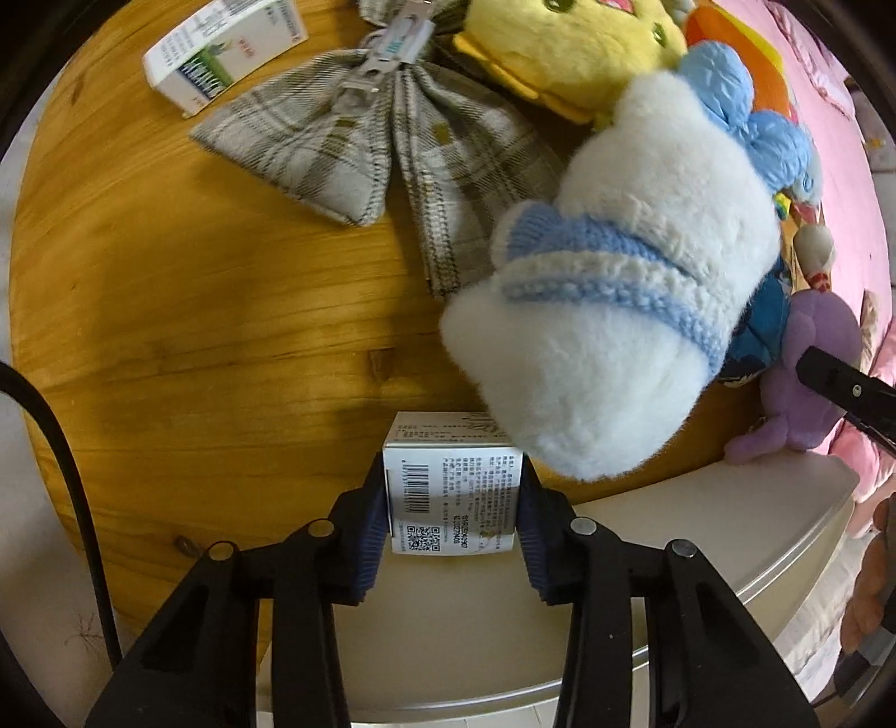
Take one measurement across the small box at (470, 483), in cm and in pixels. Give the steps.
Physical size: about 3.9 cm
Edge pixels: (387, 483), (519, 483)
Size in the image = 519 - 387 = 132 px
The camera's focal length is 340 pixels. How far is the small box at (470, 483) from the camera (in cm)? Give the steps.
Depth = focal length * physical size / size in the image = 340 * 3.9 / 132 = 10.0 cm
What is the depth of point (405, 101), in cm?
9.3
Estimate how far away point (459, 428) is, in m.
0.107
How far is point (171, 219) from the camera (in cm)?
10.2
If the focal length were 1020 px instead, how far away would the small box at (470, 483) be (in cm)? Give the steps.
Depth = focal length * physical size / size in the image = 1020 * 3.9 / 132 = 30.1 cm
